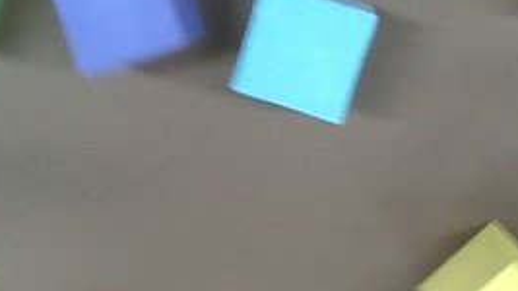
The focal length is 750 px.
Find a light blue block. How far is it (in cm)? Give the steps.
Pixel: (311, 35)
Edges: (247, 30), (362, 66)
Size in the image = √((362 - 247)² + (66 - 30)²) = 121 px
Real size ≈ 6.1 cm
Depth = focal length × real size / size in the image = 750 × 6.1 / 121 = 37.8 cm
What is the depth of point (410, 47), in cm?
43.8
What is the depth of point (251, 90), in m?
0.388
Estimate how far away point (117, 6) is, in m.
0.384
